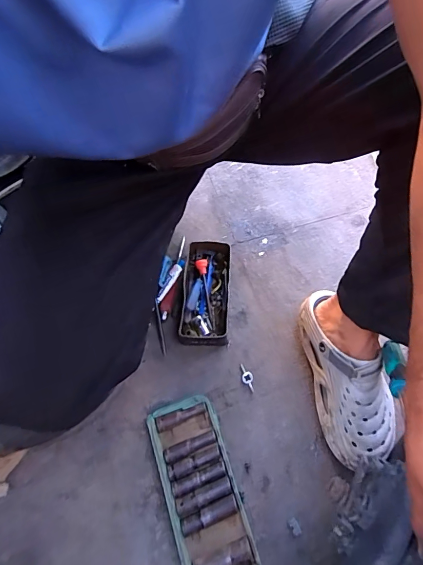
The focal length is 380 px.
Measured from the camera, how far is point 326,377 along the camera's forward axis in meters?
0.60

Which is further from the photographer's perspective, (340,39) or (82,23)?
(340,39)

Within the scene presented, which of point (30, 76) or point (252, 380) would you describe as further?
point (252, 380)

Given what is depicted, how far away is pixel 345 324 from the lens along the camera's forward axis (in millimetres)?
573

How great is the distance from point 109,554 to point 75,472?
0.391 ft

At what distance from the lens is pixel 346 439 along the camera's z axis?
563 mm

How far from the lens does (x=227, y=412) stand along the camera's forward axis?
2.115 ft

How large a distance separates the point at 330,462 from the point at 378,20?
599 millimetres

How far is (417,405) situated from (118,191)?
0.39 m

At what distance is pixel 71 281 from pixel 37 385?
0.370 ft

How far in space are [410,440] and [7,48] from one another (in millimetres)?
378

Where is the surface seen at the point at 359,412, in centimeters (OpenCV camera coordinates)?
(22.5, 19.2, 56.1)

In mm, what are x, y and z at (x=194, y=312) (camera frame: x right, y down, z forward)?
(-26, 49, 703)

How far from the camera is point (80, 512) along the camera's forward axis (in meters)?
0.60

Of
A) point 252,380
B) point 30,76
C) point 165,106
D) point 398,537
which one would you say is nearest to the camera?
point 30,76

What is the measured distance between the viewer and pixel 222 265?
2.464ft

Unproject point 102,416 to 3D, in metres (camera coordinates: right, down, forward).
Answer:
(-0.167, 0.209, 0.654)

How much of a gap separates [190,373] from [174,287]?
0.16 metres

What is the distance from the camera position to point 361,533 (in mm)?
414

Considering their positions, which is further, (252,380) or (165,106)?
(252,380)

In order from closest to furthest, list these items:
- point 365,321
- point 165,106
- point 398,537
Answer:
point 165,106 → point 398,537 → point 365,321

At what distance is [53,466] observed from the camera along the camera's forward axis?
2.060 feet

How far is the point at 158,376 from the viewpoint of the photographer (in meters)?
0.68
